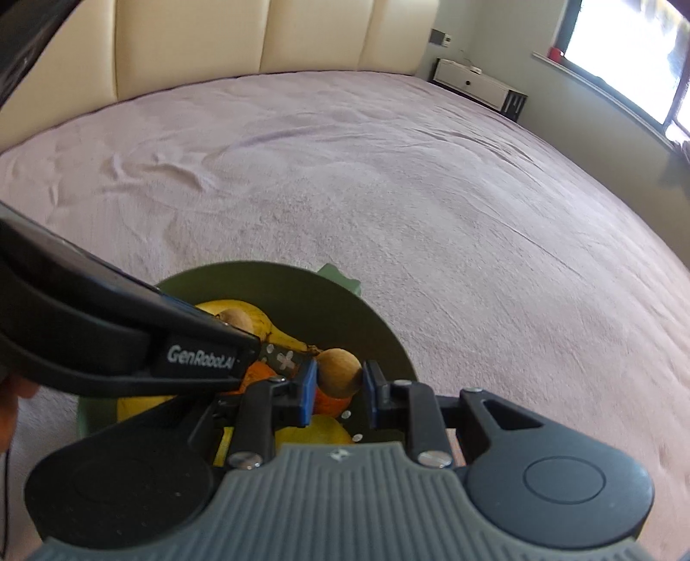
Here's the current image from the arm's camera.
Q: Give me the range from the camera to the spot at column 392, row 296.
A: about 318 mm
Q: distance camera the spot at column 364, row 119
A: about 673 mm
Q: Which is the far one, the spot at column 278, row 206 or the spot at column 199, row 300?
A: the spot at column 278, row 206
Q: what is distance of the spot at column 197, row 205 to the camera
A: about 354 mm
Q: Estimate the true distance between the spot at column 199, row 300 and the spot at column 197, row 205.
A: about 200 mm
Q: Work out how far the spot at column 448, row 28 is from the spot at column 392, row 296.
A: about 1938 mm
